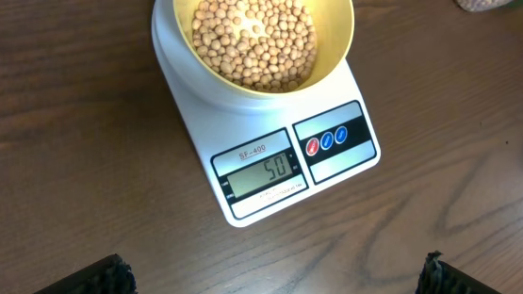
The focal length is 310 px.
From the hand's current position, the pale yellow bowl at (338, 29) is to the right.
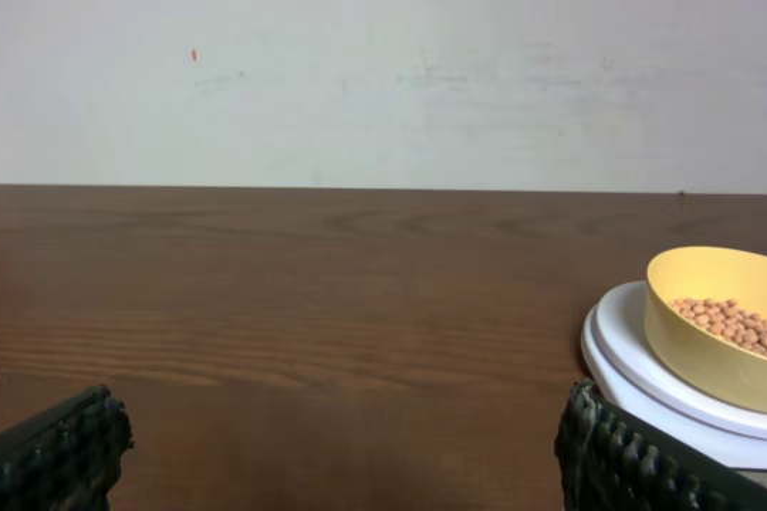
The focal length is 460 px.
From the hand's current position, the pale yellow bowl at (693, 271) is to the right.
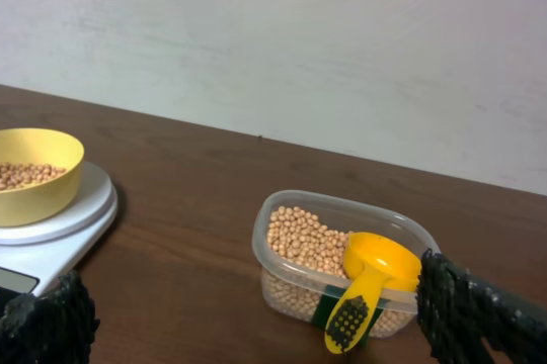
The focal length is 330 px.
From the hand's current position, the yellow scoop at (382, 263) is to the right.
